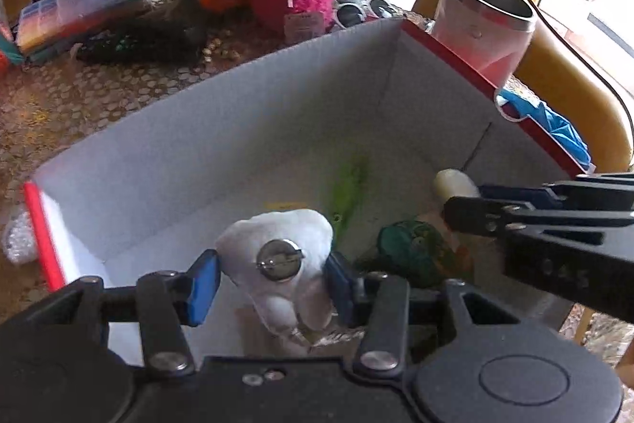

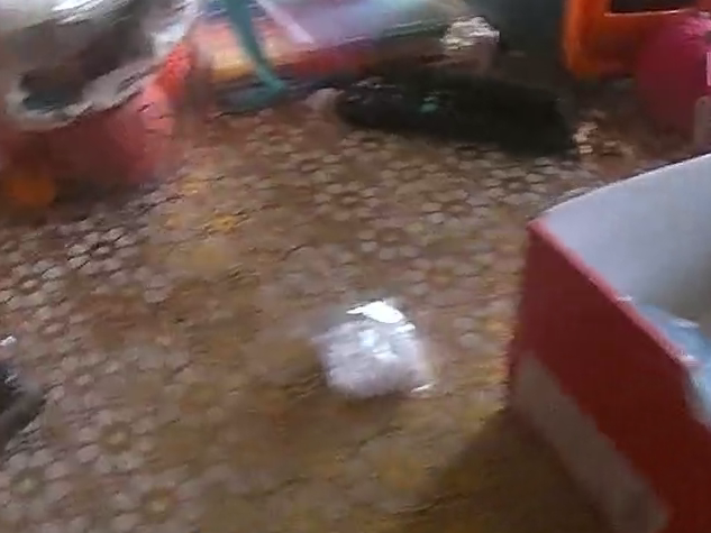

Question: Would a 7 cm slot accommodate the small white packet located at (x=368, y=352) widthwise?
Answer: yes

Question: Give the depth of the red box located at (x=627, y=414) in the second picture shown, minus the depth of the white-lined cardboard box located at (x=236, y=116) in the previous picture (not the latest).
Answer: 8.9 cm

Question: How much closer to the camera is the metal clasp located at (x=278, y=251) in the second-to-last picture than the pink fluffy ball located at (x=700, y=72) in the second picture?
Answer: 40.2 cm

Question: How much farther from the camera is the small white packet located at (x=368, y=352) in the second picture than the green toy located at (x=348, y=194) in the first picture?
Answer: 13.1 cm

